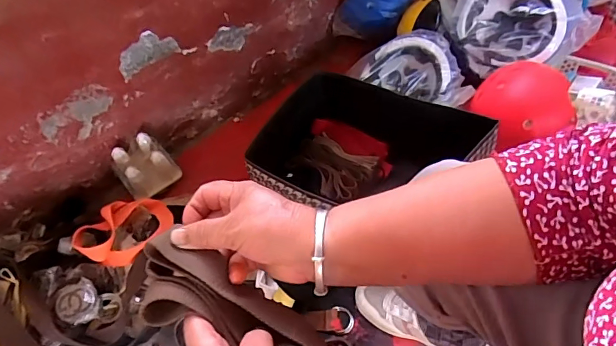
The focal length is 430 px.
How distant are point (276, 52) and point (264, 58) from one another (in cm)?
3.9

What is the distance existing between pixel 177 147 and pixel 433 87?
65.6 centimetres

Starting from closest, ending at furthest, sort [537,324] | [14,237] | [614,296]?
1. [614,296]
2. [537,324]
3. [14,237]

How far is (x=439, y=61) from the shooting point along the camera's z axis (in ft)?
3.279

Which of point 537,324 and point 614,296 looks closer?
point 614,296

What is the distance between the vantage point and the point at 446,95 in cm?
96.4

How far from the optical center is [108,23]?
0.842 metres

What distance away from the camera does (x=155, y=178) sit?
986 mm

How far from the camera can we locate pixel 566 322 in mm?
355

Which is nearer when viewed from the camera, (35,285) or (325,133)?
(35,285)

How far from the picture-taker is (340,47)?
125.6 cm

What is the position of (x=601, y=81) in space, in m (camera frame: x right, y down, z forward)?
(0.673, -0.210, 0.987)

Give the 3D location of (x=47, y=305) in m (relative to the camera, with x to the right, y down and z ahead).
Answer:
(-0.418, 0.212, 0.691)

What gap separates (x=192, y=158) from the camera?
107.2 centimetres

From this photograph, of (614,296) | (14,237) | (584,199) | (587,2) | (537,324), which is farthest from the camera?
(587,2)

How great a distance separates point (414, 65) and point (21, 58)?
81.1 centimetres

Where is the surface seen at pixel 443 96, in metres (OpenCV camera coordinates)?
(0.303, -0.172, 0.966)

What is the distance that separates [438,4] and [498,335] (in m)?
0.890

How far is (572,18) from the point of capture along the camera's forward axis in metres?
0.948

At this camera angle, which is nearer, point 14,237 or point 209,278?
point 209,278

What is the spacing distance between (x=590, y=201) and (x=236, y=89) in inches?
38.12

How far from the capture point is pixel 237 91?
3.789 feet

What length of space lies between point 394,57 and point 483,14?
0.257m
